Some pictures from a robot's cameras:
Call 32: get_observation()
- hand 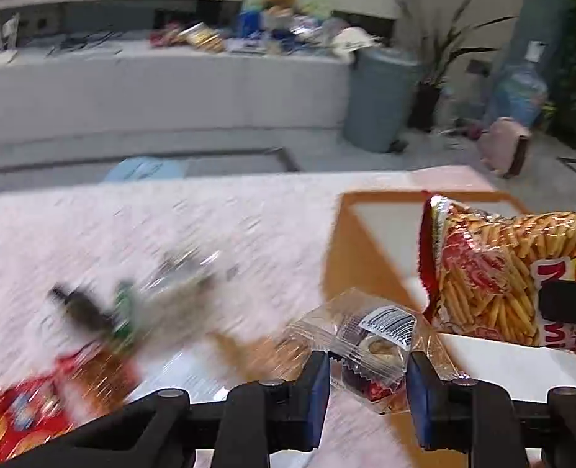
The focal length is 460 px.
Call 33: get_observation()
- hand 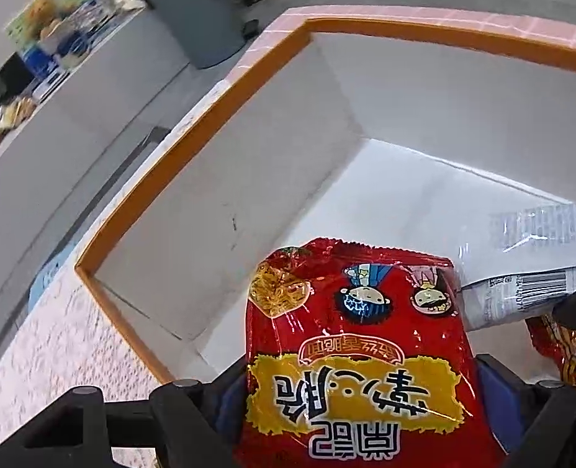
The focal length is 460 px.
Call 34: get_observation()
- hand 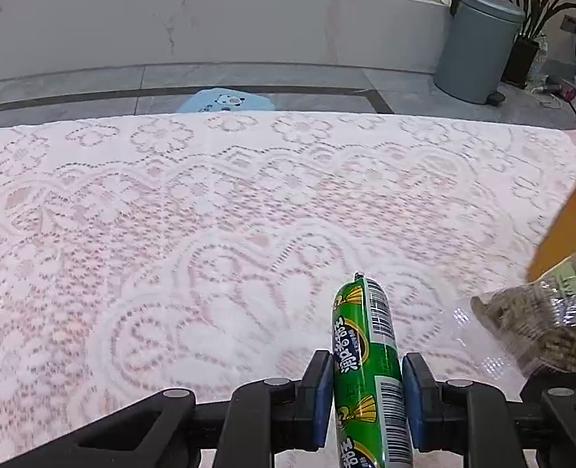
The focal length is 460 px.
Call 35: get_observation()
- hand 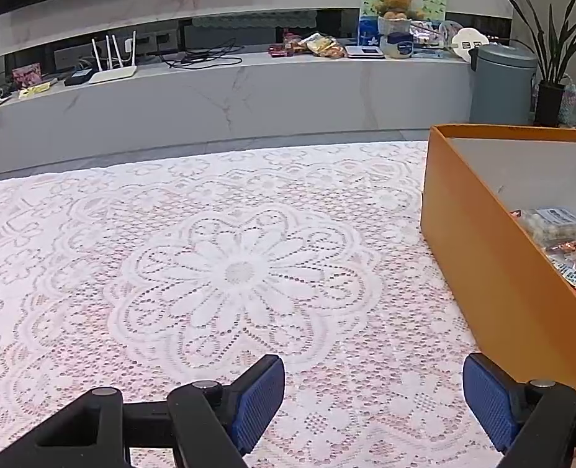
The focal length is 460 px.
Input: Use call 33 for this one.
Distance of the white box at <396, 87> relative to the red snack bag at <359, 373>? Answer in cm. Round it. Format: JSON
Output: {"estimate_cm": 21}
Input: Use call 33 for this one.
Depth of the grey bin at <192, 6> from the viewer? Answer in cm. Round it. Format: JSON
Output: {"estimate_cm": 141}
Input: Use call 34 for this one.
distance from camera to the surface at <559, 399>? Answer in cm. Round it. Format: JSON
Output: {"estimate_cm": 8}
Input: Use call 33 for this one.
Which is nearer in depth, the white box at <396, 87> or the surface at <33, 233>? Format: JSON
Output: {"estimate": "white box at <396, 87>"}
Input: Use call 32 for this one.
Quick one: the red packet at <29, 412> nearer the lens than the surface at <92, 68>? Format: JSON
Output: {"estimate": true}
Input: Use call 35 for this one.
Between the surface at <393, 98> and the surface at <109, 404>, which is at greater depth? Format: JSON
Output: {"estimate": "surface at <393, 98>"}
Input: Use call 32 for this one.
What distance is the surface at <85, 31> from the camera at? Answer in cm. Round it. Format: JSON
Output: {"estimate_cm": 169}
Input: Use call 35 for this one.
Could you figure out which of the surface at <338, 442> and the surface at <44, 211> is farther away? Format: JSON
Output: {"estimate": "surface at <44, 211>"}
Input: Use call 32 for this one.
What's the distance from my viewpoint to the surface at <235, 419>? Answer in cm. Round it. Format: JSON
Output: {"estimate_cm": 9}
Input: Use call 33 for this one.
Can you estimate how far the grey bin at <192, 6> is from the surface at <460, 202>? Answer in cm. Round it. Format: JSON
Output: {"estimate_cm": 142}
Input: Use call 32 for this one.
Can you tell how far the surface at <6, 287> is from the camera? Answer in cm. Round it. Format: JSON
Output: {"estimate_cm": 42}
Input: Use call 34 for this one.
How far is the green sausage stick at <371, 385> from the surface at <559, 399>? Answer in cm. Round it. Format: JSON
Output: {"estimate_cm": 6}
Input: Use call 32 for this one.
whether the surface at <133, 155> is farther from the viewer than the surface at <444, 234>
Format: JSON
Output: {"estimate": true}
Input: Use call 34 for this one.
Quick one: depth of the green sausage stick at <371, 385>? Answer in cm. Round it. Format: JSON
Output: {"estimate_cm": 13}
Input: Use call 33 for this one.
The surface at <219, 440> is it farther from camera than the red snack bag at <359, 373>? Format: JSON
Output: {"estimate": false}
